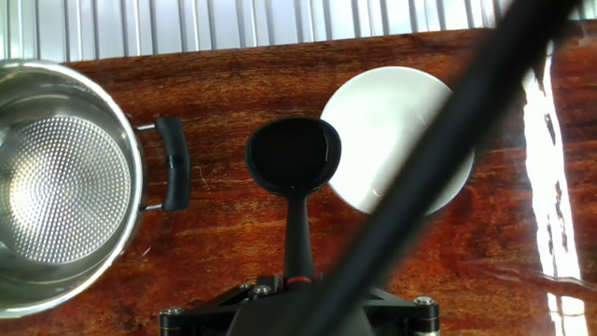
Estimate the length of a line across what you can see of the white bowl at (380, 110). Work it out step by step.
Physical size: about 16.8 cm
Edges: (331, 185), (408, 68)
Size in the image = sqrt((408 - 331)^2 + (185 - 68)^2) = 140 px
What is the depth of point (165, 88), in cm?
57.9
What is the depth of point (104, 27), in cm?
58.6
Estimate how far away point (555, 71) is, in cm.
59.3
